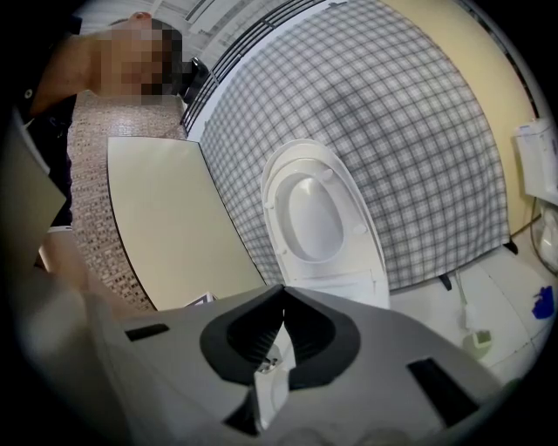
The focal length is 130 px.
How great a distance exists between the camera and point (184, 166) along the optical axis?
95.6cm

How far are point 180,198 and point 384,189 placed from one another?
1.28m

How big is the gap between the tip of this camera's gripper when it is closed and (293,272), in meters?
0.44

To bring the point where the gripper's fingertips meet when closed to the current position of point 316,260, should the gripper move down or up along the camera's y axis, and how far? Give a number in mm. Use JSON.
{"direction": "down", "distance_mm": 90}

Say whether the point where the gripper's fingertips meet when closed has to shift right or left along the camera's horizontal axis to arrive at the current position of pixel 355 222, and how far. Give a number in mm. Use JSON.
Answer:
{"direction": "right", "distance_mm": 227}

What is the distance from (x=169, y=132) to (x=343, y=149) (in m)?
3.81

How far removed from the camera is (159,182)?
759 mm

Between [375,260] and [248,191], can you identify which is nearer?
[375,260]

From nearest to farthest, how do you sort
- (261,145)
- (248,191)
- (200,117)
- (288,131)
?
(288,131) < (261,145) < (248,191) < (200,117)

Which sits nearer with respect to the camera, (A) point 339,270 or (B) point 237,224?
(A) point 339,270

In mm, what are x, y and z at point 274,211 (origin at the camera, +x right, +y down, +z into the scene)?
(-22, -39, 505)

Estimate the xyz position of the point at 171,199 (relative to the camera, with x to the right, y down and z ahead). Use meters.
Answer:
(-0.802, -0.165, 0.809)

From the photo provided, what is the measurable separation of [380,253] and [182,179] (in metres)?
1.32

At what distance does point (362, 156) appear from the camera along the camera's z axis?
0.49m

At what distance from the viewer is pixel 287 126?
1.963 ft

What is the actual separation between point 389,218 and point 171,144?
1.67m

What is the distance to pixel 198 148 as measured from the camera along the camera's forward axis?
112.6 centimetres

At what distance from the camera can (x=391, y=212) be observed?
1.620 ft

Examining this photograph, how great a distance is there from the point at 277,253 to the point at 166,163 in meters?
1.13

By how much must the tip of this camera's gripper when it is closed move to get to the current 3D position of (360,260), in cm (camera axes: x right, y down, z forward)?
(26.1, 7.2, 26.2)

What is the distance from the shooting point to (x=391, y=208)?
489mm

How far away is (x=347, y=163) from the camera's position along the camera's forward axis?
529 mm

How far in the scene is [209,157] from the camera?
1.10 m

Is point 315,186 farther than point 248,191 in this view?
No

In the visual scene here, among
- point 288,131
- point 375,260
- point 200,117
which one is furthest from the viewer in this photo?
point 200,117

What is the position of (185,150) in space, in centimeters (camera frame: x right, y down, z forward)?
(-88.6, -66.8, 99.5)

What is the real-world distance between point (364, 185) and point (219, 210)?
3.674ft
